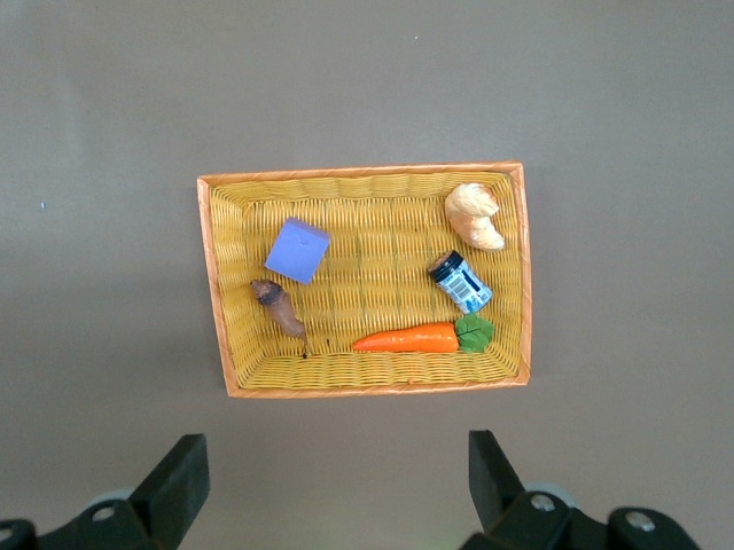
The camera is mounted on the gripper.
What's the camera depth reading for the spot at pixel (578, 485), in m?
0.660 m
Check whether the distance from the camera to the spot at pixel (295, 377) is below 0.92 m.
yes
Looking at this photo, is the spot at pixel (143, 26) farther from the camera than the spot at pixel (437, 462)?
no
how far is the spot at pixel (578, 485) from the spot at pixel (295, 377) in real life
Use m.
0.455 m
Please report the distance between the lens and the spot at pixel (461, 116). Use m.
0.581 m
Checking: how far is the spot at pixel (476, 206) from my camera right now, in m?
0.516 m
